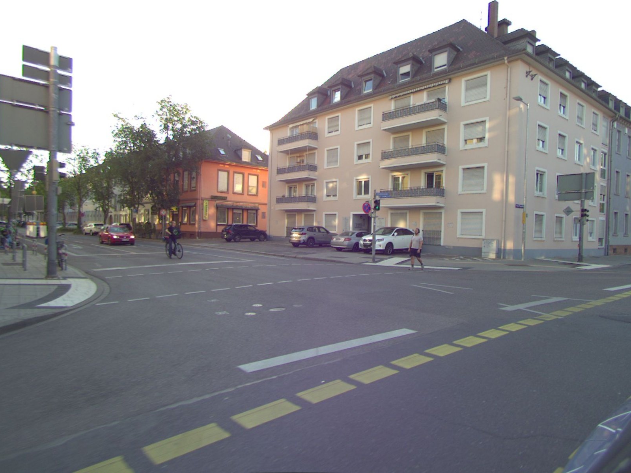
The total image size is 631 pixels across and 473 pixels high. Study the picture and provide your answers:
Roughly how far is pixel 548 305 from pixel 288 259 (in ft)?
45.6

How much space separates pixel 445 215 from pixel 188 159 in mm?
25351

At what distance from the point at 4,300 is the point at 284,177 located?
29.4 metres

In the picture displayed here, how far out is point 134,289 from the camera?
987 centimetres

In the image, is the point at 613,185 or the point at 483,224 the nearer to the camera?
the point at 483,224

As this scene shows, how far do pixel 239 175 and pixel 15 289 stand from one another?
36806mm

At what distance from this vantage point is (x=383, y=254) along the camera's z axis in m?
23.8

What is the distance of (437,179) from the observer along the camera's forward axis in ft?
92.3

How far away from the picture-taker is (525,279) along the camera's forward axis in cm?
1367

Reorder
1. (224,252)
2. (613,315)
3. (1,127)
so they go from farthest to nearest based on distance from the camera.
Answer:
(224,252), (1,127), (613,315)

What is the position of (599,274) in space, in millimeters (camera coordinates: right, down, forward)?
(11404, 1468, 16358)

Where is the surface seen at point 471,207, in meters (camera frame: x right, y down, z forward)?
(9.56, -1.73, 24.49)

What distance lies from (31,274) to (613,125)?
40.3 metres

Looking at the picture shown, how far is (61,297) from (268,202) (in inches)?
1252

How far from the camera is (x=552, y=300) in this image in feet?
30.0

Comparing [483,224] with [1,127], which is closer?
[1,127]

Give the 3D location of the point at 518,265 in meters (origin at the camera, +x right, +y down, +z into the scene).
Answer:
(9.90, 1.34, 19.71)

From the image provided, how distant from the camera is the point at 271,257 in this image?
21977 mm

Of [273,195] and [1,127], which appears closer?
[1,127]

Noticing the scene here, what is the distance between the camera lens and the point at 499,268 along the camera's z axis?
18.5 m

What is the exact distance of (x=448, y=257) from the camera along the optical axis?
74.6 feet

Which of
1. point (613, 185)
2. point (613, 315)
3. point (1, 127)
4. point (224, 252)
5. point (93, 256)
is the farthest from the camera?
point (613, 185)

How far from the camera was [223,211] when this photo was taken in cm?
4552
